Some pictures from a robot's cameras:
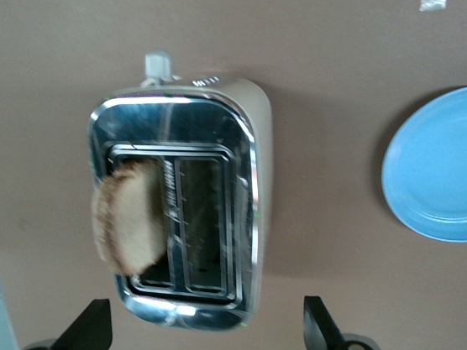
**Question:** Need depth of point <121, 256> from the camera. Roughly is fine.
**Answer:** About 27 cm

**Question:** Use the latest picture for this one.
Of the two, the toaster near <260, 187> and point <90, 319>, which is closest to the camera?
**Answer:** Point <90, 319>

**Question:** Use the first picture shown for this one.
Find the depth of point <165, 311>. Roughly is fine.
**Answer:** About 33 cm

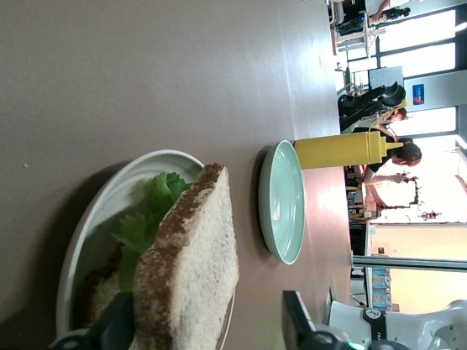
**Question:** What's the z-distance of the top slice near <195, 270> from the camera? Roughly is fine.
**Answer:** About 15 cm

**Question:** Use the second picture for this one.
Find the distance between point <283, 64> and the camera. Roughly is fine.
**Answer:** About 67 cm

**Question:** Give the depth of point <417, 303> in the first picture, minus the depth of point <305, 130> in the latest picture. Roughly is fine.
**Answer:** -32 cm

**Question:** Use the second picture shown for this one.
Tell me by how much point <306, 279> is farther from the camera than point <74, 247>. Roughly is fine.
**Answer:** About 55 cm

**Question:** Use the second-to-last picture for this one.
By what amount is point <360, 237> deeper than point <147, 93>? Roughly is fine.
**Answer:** About 21 cm

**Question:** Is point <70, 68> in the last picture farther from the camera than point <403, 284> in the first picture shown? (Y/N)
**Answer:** N

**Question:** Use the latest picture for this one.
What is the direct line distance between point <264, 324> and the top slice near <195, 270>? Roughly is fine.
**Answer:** About 37 cm

